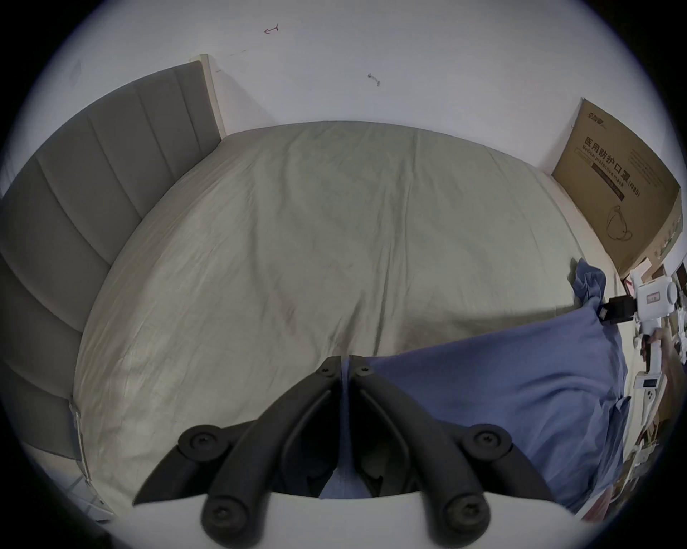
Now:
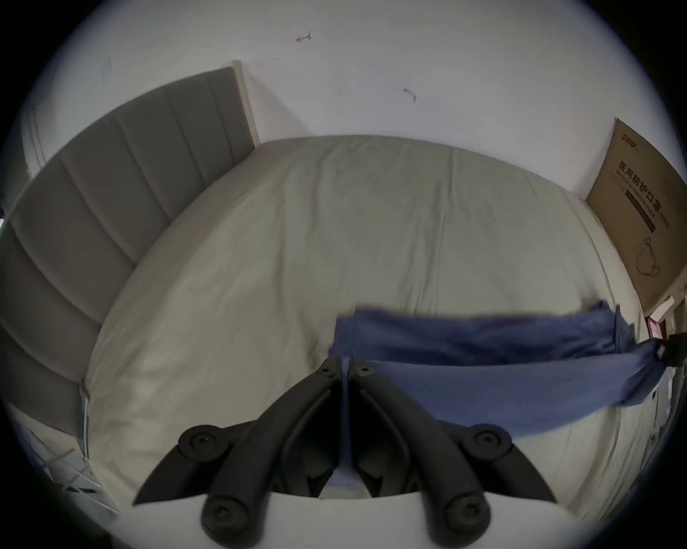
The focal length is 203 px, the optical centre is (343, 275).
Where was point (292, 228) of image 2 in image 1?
[262, 208]
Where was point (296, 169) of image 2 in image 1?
[264, 156]
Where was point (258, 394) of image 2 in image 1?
[241, 369]
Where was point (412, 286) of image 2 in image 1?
[381, 250]
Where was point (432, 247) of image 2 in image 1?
[399, 215]
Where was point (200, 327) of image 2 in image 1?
[179, 312]
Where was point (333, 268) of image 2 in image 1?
[304, 240]
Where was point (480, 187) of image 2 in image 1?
[444, 163]
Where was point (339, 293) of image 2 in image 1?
[311, 263]
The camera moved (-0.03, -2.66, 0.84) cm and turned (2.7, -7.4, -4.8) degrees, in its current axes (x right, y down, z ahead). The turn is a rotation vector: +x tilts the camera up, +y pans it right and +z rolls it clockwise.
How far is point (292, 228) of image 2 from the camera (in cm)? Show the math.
Same point in image 1: (262, 208)
Lens distortion: too large to triangulate
Estimated depth ≈ 30.7 cm
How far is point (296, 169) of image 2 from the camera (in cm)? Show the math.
Same point in image 1: (264, 156)
Lens distortion: too large to triangulate
Estimated depth ≈ 44.2 cm
